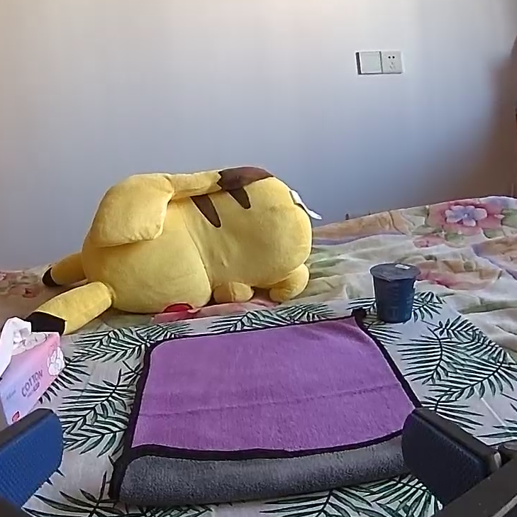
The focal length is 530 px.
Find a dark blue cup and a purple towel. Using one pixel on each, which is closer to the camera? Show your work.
Dark blue cup: at (393, 291), depth ≈ 68.1 cm
Purple towel: at (267, 389), depth ≈ 55.8 cm
Comparison: 55.8 < 68.1
Closer to the camera: purple towel
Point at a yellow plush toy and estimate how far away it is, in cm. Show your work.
Pixel: (196, 240)
Edges: (163, 172), (182, 304)
Size in pixels = √((182 - 163)² + (304 - 172)²) = 133 px
Real size ≈ 22.3 cm
Depth = focal length · real size / size in pixels = 530 · 22.3 / 133 = 88.9 cm
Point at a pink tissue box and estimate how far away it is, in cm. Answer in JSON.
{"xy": [5, 386], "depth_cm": 51.0}
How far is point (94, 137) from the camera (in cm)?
178.2
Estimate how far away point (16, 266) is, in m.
1.919
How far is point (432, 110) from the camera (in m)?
1.811
